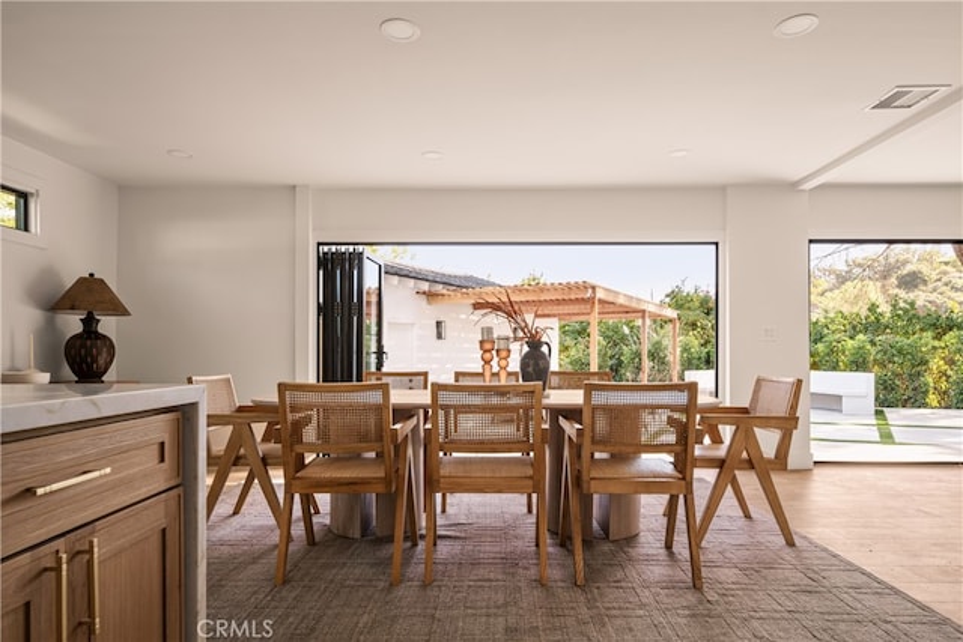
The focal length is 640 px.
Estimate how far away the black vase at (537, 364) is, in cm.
342.8
